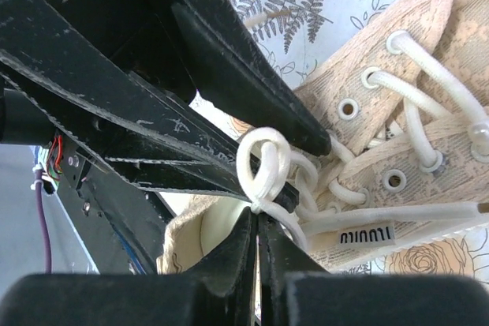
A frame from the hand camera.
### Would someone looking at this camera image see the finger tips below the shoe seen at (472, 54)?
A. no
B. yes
B

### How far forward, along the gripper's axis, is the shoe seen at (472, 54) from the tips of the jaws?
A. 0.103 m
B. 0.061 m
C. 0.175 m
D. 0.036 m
D

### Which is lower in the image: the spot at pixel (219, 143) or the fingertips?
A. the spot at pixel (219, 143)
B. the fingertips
B

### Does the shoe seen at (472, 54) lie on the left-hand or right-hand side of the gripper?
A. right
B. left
A

